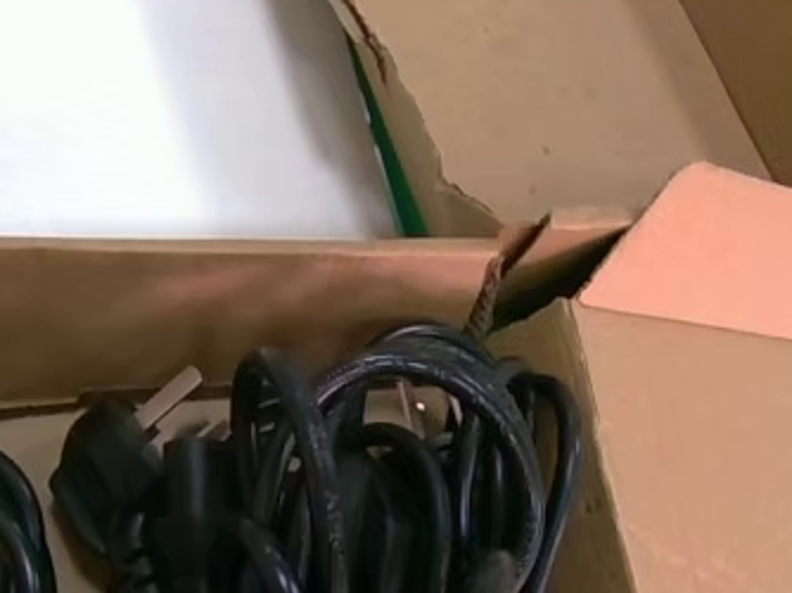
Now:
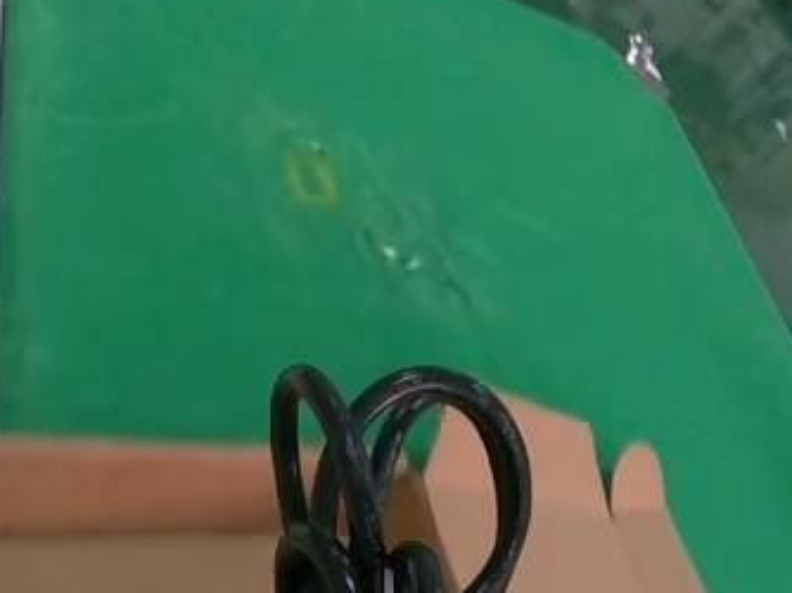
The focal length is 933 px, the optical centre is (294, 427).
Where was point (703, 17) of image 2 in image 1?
out of view
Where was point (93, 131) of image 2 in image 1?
out of view
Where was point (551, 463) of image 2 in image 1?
out of view
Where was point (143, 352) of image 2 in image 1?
out of view
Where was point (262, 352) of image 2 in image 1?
out of view
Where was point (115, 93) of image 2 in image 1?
out of view
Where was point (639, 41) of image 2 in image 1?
out of view
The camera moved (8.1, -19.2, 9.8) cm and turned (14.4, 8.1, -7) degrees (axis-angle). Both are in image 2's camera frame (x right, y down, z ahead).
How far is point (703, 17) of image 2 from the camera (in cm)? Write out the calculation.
Match in image 1: out of view, so can't triangulate
Depth by eye ≈ 364.1 cm
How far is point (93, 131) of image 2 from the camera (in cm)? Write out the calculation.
Match in image 1: out of view, so can't triangulate
Depth by eye ≈ 47.6 cm
